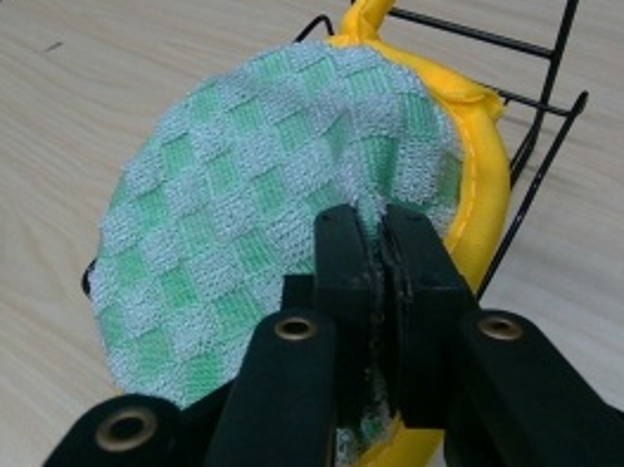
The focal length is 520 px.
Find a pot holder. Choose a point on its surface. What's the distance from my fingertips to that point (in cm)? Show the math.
Where the fingertips would meet: at (362, 245), depth ≈ 11.2 cm
Pot holder: at (274, 202), depth ≈ 11.7 cm
Forward = object depth - fingertip depth = 11.7 - 11.2 = 0.5 cm
Right of the fingertips ≈ -2.0 cm
Down from the fingertips ≈ -0.9 cm
Straight-line distance = √(forward² + right² + down²) = √(0.5² + (-2.0)² + (-0.9)²) = 2.2 cm
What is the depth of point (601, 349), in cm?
21.7
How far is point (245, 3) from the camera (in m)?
0.39
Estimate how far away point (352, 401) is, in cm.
8.1
